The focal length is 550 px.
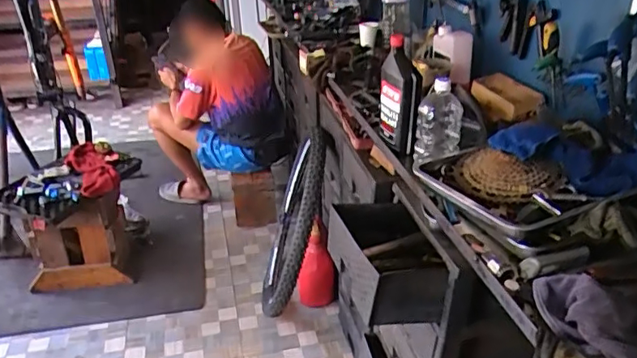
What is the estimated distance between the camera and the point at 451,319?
43.65 inches

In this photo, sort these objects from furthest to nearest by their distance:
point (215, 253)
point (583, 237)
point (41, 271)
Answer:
point (215, 253), point (41, 271), point (583, 237)

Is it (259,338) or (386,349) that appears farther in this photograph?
(259,338)

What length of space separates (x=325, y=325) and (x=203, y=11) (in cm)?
127.4

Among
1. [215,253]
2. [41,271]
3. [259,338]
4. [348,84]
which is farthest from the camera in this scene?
[215,253]

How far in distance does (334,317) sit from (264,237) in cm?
57.4

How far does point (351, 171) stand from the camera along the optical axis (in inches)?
62.76

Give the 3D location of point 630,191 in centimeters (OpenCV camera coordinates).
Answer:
(51.2, 2.1, 90.0)

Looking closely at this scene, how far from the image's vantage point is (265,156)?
2.412 m

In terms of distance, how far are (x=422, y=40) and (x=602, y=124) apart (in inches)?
31.06

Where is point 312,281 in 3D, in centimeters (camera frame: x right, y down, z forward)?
(-2.2, 37.2, 199.0)

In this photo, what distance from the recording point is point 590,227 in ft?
2.784

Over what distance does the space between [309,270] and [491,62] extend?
957 mm

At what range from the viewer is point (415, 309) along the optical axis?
1.100m

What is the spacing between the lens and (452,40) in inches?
58.50

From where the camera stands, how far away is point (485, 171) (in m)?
0.970

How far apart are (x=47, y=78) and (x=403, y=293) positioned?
1.716 m

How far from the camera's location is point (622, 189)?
0.902 meters

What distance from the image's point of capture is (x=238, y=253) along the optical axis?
92.02 inches

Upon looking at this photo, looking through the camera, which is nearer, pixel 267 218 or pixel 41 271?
pixel 41 271

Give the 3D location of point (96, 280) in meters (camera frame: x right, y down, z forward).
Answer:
(-0.841, 0.386, 2.078)

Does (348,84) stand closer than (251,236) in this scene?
Yes

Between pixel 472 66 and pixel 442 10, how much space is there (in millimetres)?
246
